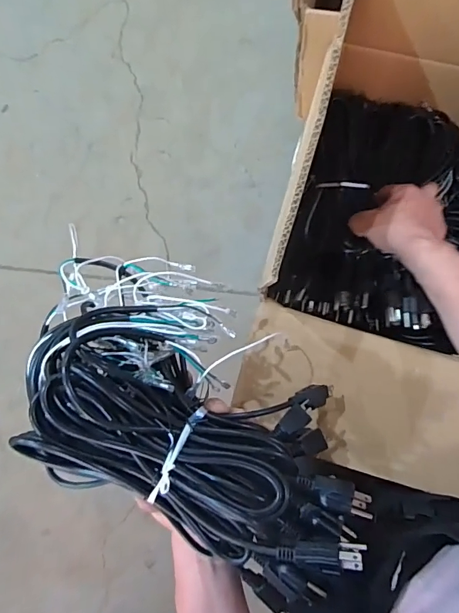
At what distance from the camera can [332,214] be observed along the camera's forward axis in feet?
2.031

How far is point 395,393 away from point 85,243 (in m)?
1.306

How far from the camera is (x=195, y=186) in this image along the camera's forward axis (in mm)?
1519

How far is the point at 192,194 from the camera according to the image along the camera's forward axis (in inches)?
59.68

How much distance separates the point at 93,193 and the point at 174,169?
30.7 centimetres

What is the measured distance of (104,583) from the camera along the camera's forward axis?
1565 mm

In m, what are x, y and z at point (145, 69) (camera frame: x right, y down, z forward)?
(-0.298, -0.837, 1.542)

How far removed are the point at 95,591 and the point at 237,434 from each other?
61.76 inches

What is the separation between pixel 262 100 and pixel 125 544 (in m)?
1.676

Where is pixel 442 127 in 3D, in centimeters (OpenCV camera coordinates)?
(31.0, -25.9, 63.2)

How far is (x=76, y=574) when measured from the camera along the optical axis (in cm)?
159.0

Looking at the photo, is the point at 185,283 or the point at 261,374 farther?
the point at 261,374

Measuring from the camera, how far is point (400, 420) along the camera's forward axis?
0.518 meters

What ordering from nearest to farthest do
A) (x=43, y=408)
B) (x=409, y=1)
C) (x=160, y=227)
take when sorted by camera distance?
(x=43, y=408), (x=409, y=1), (x=160, y=227)

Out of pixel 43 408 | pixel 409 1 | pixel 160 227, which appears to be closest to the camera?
pixel 43 408

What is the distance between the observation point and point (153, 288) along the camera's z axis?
1.535 feet

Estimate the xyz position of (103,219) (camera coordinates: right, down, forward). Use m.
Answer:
(-0.451, -0.311, 1.550)

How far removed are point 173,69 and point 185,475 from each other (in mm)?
1544

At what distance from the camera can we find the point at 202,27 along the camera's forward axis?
1542mm

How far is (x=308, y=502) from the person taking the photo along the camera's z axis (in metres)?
0.373

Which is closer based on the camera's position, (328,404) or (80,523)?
(328,404)

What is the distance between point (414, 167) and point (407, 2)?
22.3 cm

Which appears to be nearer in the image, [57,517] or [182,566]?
[182,566]
